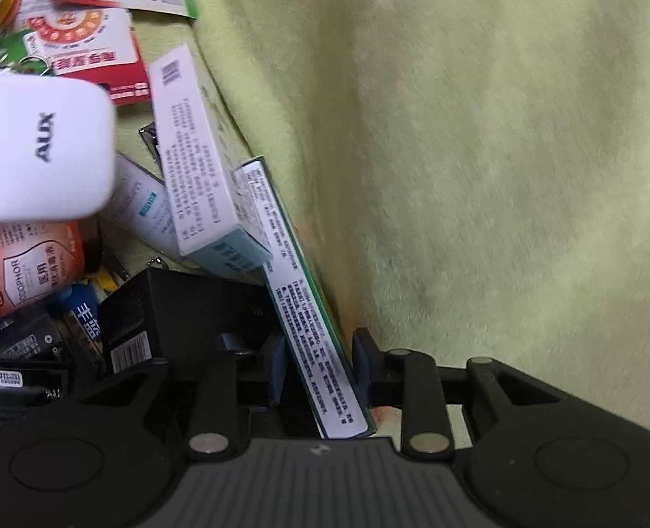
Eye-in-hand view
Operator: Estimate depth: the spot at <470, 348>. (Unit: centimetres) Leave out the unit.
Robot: 13.8
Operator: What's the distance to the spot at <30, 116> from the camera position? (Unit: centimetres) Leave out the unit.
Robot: 7.3
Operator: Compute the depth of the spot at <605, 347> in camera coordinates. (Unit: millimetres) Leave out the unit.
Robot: 111
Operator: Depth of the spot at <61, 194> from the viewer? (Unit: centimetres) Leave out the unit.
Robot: 7.9
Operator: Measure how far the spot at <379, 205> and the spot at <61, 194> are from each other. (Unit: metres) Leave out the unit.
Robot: 0.114
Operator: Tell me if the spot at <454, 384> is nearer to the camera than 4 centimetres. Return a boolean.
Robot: false
